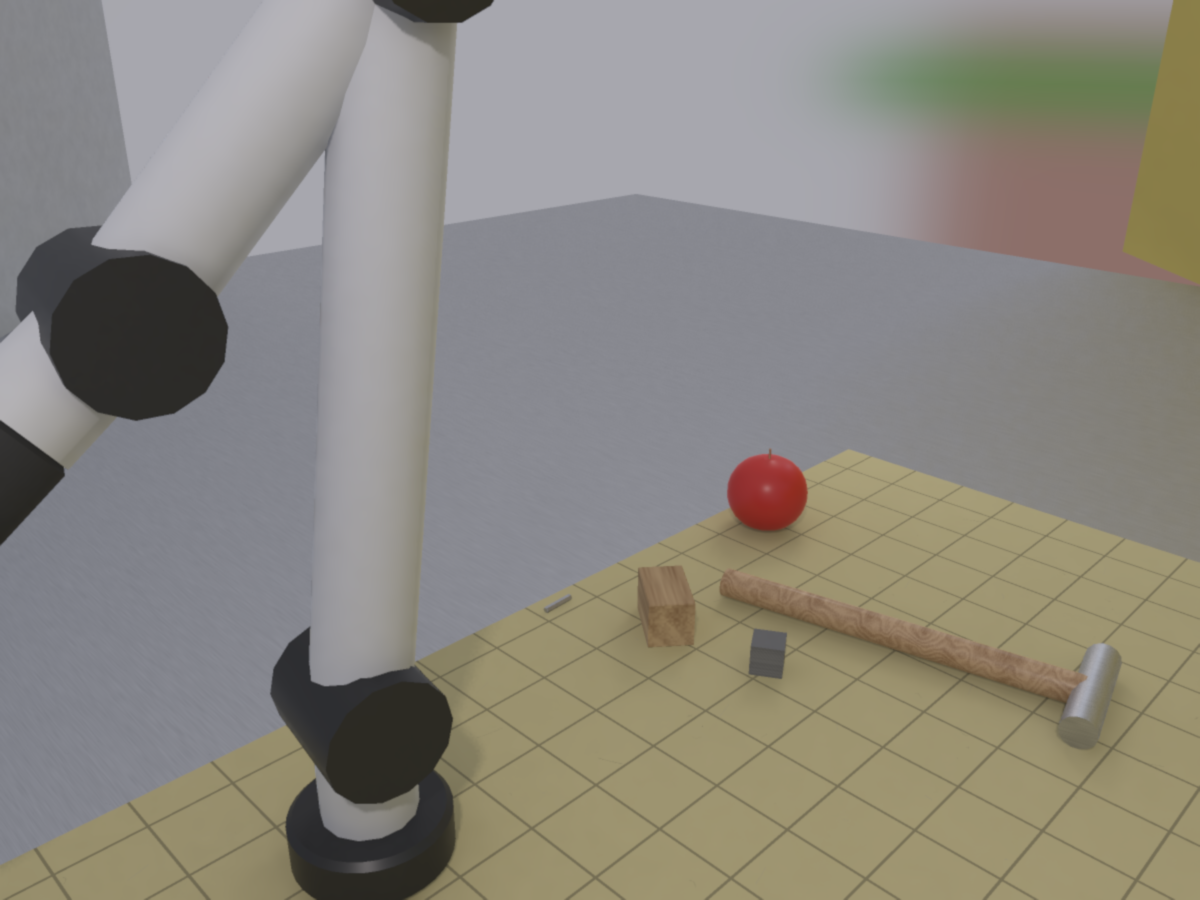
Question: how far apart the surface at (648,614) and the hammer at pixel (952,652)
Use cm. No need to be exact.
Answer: I'd say 24 centimetres.

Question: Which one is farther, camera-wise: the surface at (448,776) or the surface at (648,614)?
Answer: The surface at (648,614) is farther.

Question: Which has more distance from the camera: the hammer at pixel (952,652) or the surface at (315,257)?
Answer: The farther one is the surface at (315,257).

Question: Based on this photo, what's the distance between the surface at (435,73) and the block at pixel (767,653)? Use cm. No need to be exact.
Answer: Estimated: 51 centimetres.

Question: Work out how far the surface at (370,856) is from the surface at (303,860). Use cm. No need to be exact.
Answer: I get 4 centimetres.

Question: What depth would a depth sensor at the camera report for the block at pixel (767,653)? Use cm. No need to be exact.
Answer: Roughly 82 centimetres from the viewpoint.

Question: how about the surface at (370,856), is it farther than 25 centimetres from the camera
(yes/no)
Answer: Yes

